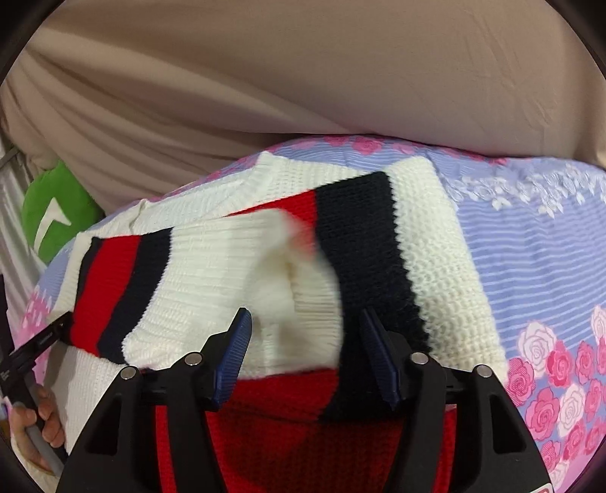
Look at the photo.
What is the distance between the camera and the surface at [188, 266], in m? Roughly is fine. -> 0.16 meters
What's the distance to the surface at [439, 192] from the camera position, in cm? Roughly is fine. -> 15 centimeters
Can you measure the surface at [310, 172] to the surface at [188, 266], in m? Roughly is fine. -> 0.13 meters
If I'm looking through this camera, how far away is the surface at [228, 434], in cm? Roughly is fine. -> 9 centimeters
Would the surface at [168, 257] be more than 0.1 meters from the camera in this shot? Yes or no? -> Yes
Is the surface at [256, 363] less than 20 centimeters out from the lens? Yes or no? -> Yes
